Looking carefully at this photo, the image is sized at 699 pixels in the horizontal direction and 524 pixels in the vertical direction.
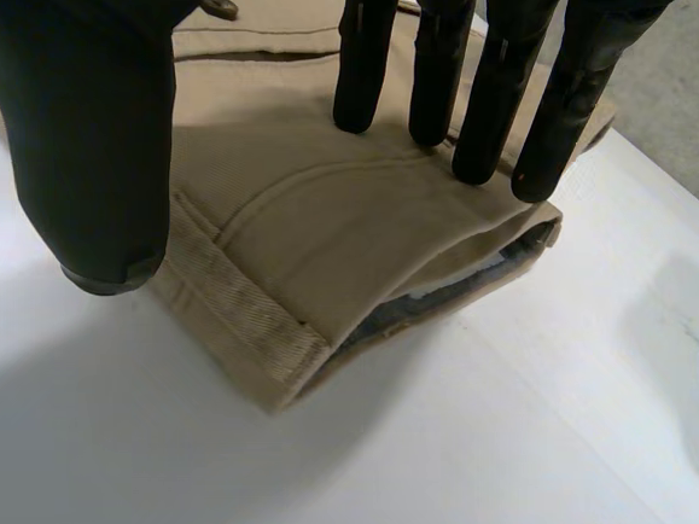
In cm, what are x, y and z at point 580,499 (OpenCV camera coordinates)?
(7.7, 7.9, 15.7)

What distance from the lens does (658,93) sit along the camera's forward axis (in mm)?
562

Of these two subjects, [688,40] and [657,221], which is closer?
[657,221]

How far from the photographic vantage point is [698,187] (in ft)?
1.872

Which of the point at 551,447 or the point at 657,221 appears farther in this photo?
the point at 657,221

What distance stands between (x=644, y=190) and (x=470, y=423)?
1.348 ft

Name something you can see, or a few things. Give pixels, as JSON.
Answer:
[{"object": "trousers", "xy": [341, 236]}]

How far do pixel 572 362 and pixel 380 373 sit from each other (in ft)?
0.332

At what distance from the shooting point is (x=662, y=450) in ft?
0.633

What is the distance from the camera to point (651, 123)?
57.7cm

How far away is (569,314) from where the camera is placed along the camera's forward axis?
228 mm

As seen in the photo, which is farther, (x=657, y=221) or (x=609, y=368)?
(x=657, y=221)

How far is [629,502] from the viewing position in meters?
0.166

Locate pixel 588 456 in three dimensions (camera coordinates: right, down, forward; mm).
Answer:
(87, 71, 170)

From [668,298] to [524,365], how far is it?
177 mm

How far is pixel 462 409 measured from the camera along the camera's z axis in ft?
0.516

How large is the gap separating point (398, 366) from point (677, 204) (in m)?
0.479

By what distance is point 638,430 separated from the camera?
19.5 cm
